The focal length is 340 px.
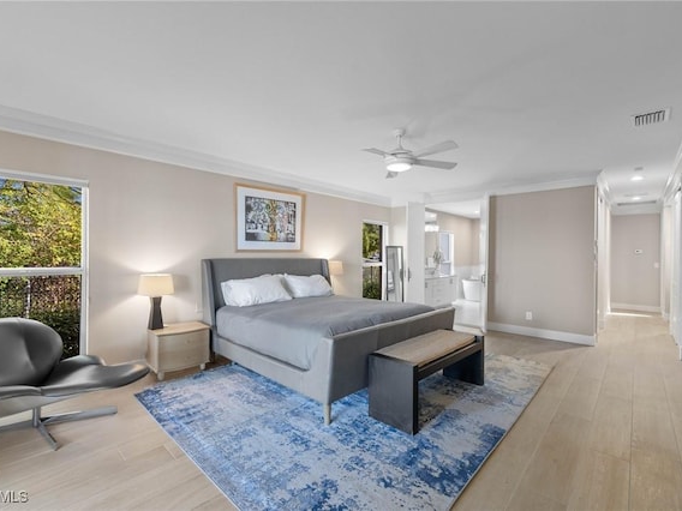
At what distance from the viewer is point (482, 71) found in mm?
2304

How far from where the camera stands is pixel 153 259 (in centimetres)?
377

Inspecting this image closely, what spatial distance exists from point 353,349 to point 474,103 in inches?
86.7

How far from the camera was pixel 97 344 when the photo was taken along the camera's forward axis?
11.0 ft

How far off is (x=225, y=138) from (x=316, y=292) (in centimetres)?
232

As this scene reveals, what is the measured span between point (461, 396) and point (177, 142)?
12.8ft

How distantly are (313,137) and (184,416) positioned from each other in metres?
2.84

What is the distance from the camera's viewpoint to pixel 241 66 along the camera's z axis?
2225 mm

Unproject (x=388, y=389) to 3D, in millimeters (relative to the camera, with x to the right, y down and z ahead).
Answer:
(361, 1034, 2646)

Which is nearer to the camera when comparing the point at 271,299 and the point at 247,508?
the point at 247,508

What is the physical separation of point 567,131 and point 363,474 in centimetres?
352

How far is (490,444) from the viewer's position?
2398 millimetres

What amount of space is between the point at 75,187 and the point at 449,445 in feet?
13.2

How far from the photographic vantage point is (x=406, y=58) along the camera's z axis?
2151mm

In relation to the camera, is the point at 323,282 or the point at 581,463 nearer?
the point at 581,463

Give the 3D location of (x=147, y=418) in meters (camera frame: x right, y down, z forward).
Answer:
(-1.56, 1.31, 2.68)

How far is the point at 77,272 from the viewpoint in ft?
10.7

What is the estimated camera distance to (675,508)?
1846 mm

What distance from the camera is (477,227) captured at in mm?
10797

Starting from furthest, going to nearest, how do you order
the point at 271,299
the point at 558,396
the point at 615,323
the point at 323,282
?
the point at 615,323, the point at 323,282, the point at 271,299, the point at 558,396

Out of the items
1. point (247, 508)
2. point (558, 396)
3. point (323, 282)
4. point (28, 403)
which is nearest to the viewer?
point (247, 508)

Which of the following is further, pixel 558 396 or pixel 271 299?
pixel 271 299

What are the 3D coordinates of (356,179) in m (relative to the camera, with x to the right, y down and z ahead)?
(0.23, -1.21, 5.43)
